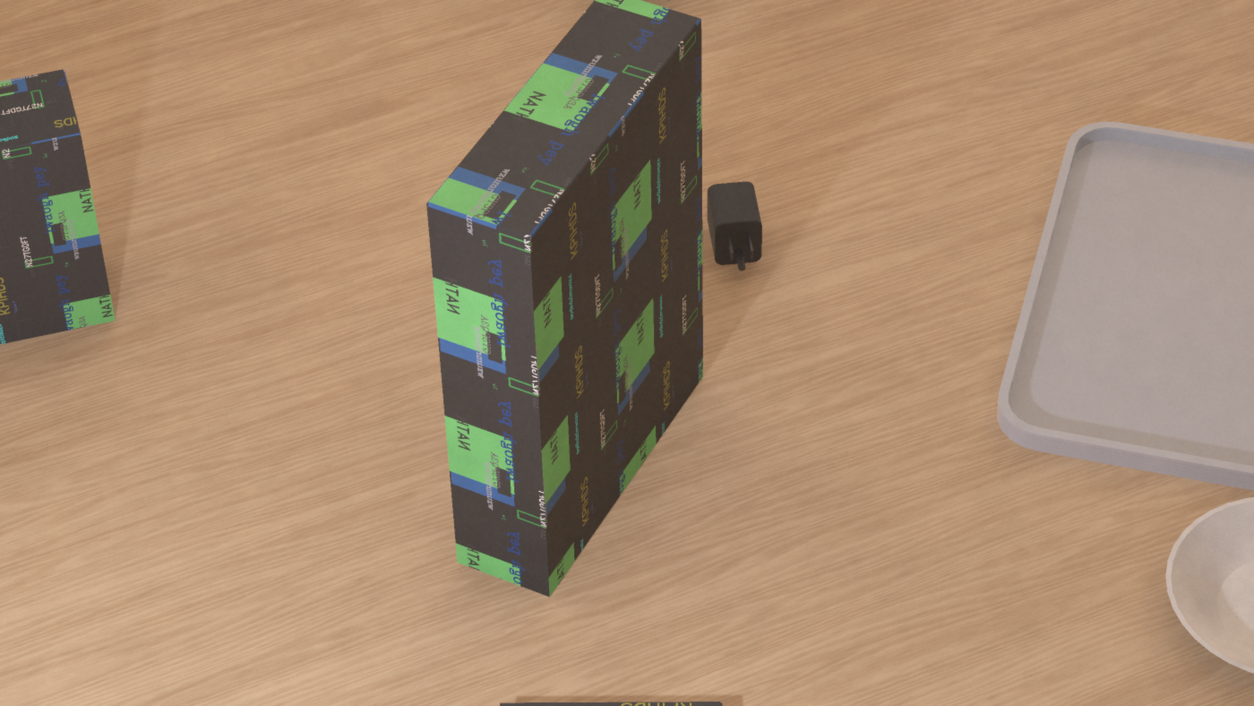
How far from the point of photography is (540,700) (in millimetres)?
1780

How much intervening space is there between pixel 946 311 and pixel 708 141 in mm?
223

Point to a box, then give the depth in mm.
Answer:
[571, 288], 1713 mm

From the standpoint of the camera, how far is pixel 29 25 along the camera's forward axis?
222.3 centimetres

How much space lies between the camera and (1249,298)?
1996 millimetres

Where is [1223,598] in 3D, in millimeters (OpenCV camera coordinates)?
(341, 141, 1818)

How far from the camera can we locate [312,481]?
1904 mm

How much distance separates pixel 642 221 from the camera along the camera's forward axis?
1.780 metres

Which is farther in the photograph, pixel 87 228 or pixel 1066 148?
pixel 1066 148

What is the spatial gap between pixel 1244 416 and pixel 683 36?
43.8cm

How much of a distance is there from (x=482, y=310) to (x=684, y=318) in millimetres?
230

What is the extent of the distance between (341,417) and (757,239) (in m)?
0.290

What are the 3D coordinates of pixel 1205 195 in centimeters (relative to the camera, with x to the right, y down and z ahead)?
(37.6, -10.2, 206.6)

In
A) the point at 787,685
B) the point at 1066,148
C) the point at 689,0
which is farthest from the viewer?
the point at 689,0

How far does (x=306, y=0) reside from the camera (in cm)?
223.7

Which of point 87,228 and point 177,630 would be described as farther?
point 87,228

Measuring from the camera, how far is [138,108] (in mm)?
2156

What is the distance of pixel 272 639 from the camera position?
1.816 meters
